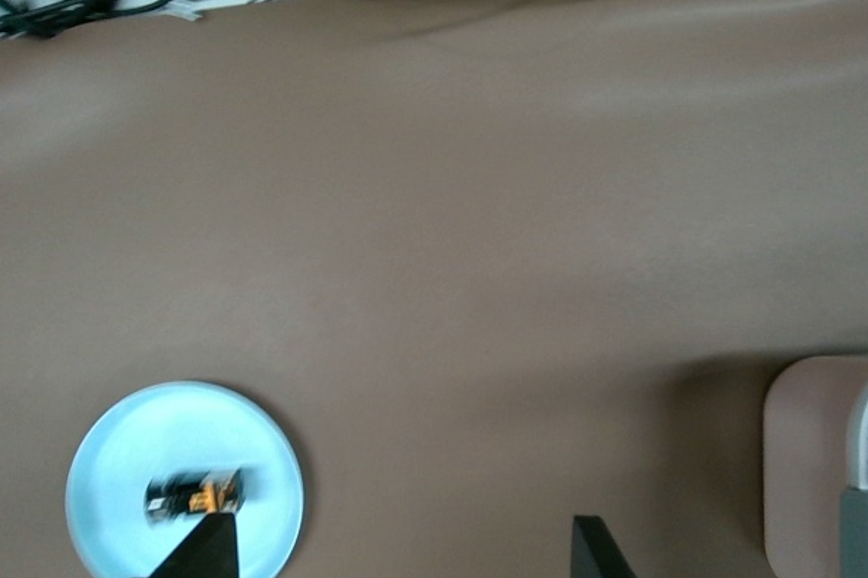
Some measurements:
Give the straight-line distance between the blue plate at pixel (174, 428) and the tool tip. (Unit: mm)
349 mm

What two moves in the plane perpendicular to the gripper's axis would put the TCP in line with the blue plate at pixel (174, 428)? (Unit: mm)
202 mm left; 39 mm down

